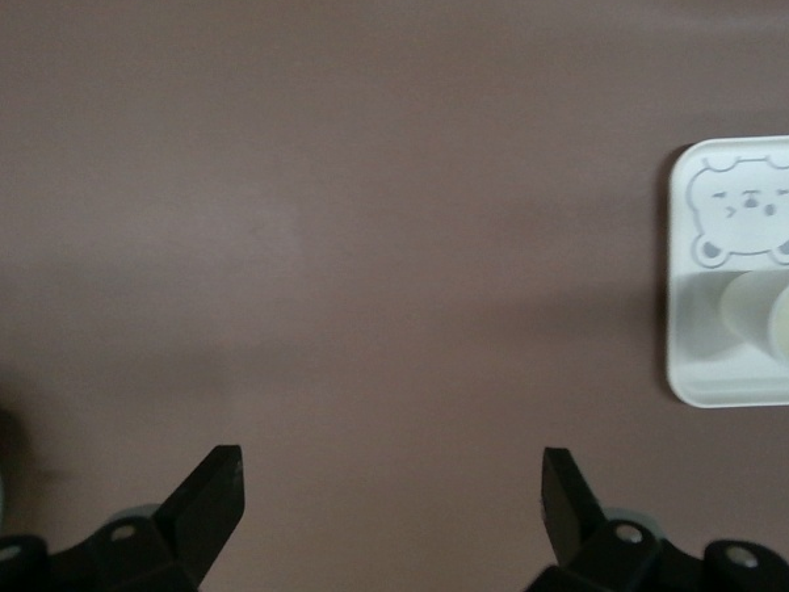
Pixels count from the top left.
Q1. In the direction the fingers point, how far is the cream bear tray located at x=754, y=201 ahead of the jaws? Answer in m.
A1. 0.259 meters forward.

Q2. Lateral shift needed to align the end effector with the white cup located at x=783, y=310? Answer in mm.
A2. About 250 millimeters right.

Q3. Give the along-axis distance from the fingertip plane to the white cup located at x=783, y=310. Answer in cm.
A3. Around 17.7 centimeters to go.

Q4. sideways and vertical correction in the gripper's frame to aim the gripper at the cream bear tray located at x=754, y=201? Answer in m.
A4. It's 0.279 meters right and 0.106 meters up in the gripper's frame.

